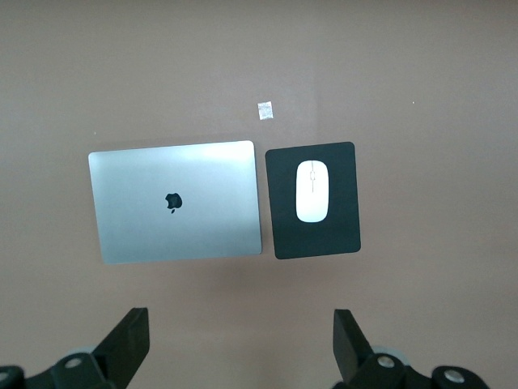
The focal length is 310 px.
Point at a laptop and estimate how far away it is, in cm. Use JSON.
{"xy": [171, 203], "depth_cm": 57.7}
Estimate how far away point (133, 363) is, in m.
0.135
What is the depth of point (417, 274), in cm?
60.0
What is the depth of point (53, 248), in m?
0.602
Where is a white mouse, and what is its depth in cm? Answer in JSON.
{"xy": [312, 203], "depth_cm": 58.3}
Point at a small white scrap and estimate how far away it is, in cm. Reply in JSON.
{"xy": [265, 107], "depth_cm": 56.2}
